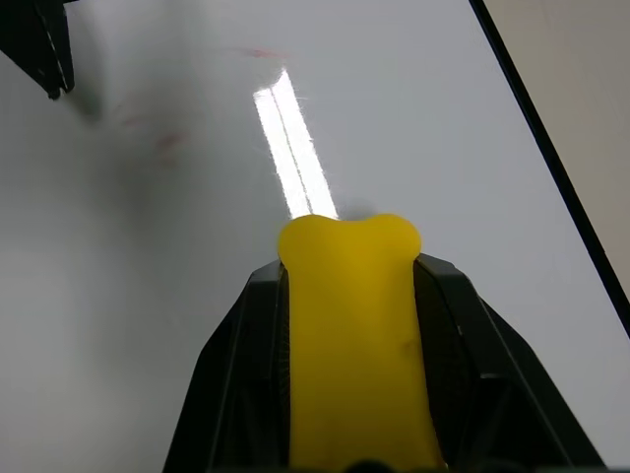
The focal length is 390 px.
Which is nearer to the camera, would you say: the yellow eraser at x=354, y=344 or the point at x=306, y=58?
The yellow eraser at x=354, y=344 is nearer.
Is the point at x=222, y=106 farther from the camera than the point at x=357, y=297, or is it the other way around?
I think the point at x=222, y=106.
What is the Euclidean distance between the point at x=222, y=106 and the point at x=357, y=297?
Around 8.0 cm.
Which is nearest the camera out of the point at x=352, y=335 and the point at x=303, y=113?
The point at x=352, y=335 is nearer.
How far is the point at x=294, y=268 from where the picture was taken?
Maybe 8.9 cm.
